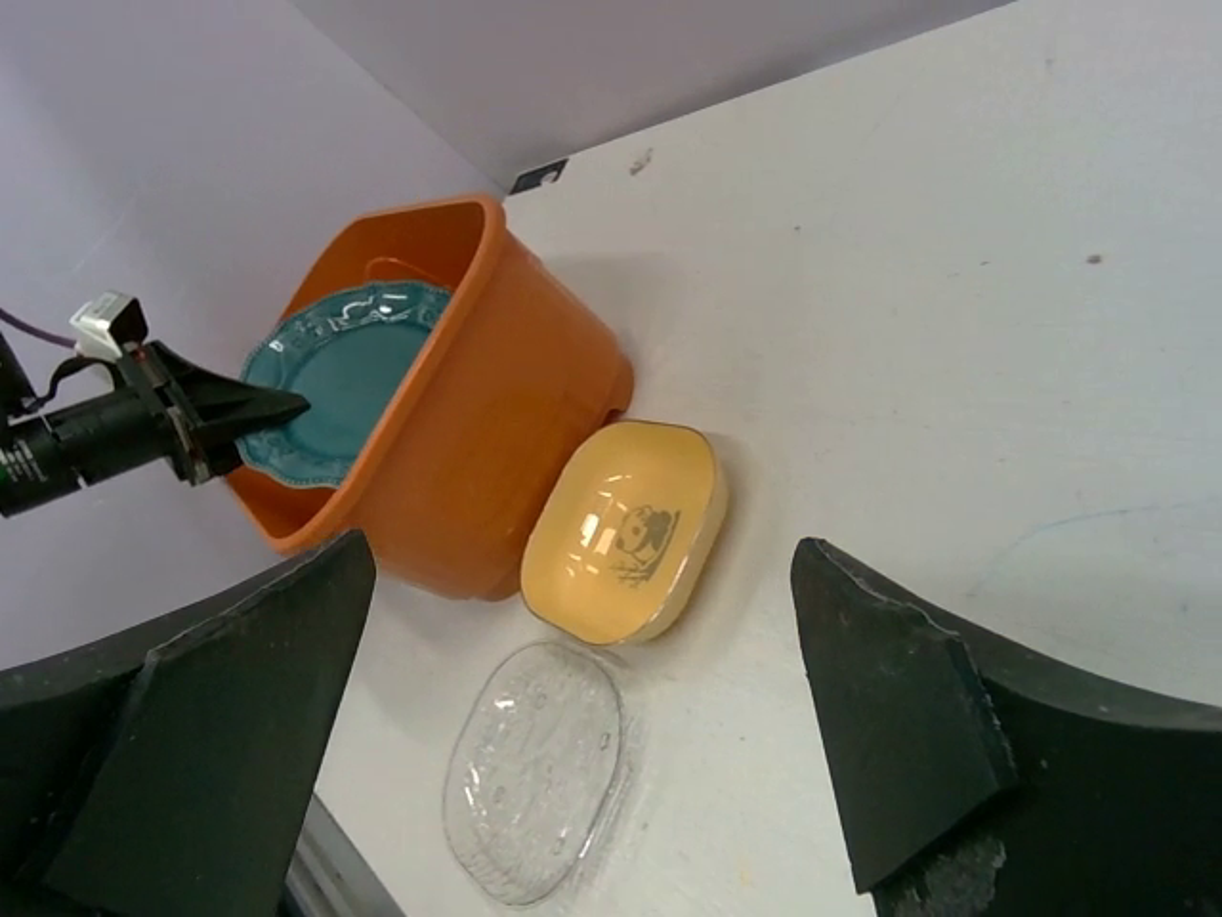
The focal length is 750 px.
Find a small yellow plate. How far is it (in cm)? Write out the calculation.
Location: (631, 524)
Endpoints: (575, 635), (679, 426)
Size in pixels = √((679 − 575)² + (635 − 426)²) = 233 px
Actual size ≈ 14.3 cm
Distance from the camera = focal length × actual size / size in pixels = 750 × 14.3 / 233 = 46.0 cm
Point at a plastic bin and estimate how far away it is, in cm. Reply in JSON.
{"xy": [520, 373], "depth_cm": 49.4}
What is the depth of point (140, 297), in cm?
74.2
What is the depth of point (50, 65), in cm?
67.8
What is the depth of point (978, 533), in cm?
34.4
